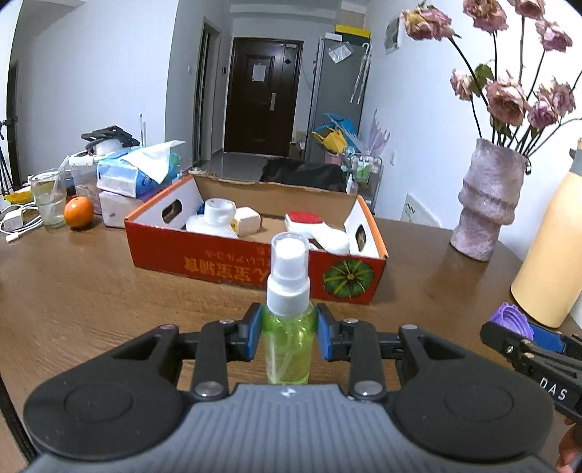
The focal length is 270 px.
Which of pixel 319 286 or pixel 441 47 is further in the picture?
pixel 441 47

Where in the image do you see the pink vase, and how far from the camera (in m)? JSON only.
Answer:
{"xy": [487, 204], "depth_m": 0.410}

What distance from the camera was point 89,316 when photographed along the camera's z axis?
23.8cm

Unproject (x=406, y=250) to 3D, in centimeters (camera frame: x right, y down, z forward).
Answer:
(21.4, 1.4, 47.0)

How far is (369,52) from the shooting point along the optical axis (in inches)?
89.12

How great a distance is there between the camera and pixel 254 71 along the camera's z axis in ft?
12.584

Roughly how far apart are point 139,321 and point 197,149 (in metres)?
3.647

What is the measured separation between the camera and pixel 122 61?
1.894m

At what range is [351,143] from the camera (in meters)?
2.332

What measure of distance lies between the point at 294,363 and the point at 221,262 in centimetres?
19.0

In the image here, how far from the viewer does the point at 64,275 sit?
284mm

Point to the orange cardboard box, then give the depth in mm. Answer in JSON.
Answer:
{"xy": [233, 262], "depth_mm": 307}

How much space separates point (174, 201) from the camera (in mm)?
415

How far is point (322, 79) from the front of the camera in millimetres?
2470

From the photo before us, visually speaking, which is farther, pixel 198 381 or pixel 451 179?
pixel 451 179

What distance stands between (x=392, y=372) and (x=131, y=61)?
3056 millimetres

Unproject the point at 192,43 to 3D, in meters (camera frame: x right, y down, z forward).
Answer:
(-1.105, -2.254, 2.334)

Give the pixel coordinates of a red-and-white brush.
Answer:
[320, 229]

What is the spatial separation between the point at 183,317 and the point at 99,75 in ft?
10.243

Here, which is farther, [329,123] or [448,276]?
[329,123]
